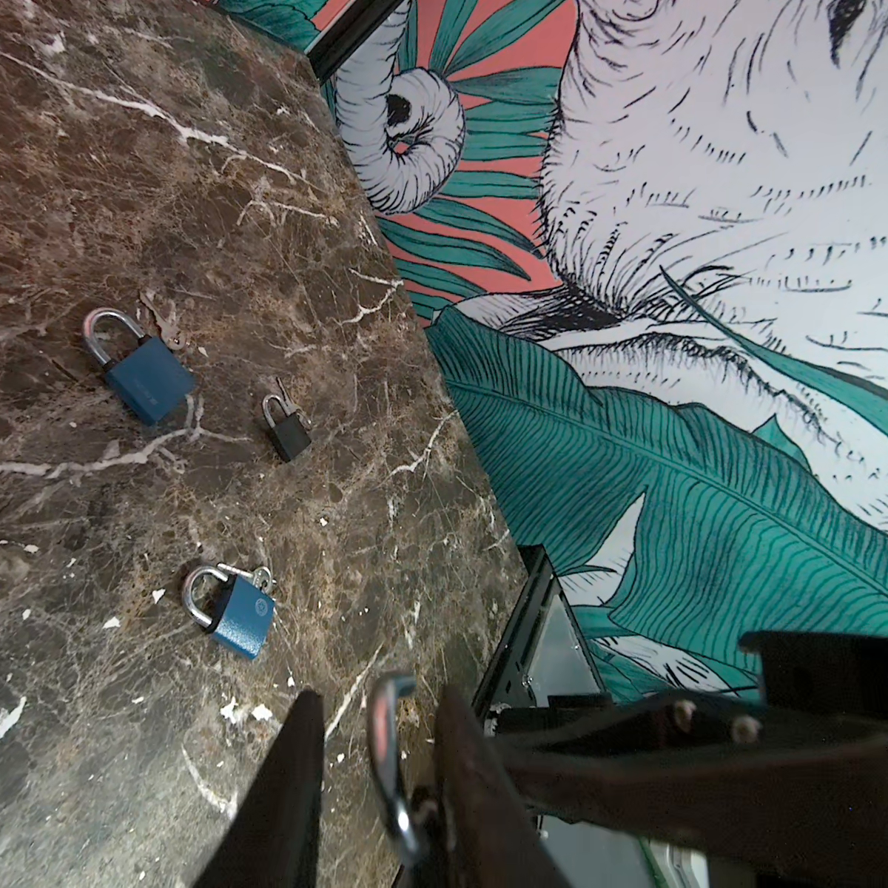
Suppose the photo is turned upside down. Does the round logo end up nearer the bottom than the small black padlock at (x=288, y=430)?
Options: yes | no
no
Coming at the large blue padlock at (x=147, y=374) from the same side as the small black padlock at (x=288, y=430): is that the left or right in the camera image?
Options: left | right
right
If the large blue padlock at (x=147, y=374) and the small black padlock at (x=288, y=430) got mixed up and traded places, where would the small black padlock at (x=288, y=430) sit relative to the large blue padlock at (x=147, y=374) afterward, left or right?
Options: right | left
left
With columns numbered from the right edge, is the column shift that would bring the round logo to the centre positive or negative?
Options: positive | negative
negative
